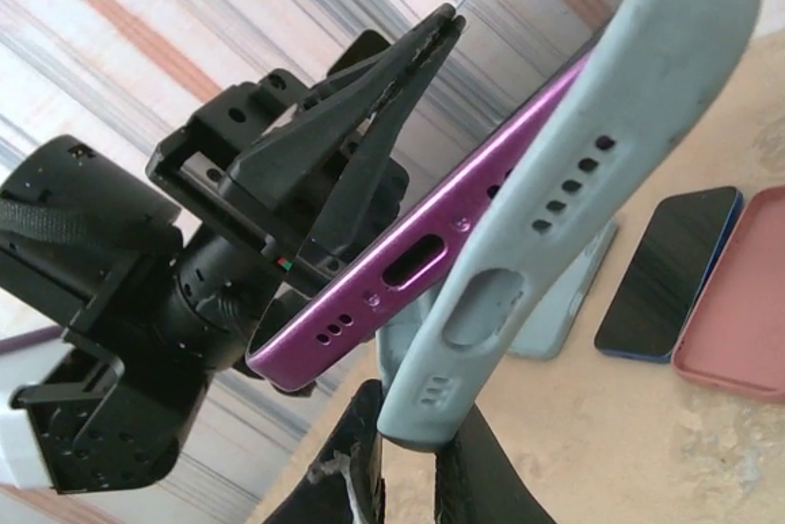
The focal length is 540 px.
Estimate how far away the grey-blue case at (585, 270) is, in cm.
48.6
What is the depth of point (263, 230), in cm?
18.0
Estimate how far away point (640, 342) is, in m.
0.365
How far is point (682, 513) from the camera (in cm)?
27.6
